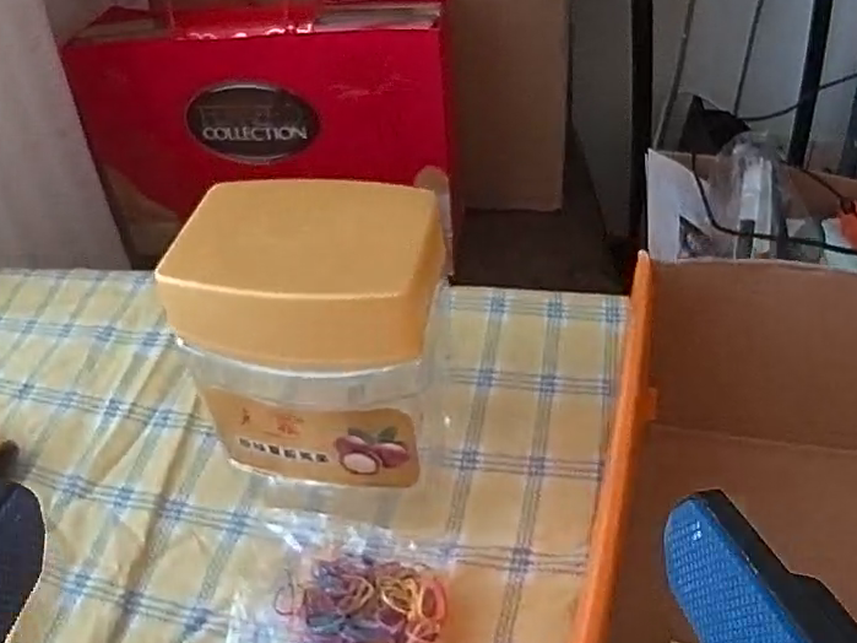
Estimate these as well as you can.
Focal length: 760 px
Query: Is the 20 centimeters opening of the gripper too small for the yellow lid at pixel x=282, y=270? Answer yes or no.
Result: no
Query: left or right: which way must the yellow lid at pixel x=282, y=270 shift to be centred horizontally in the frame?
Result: right
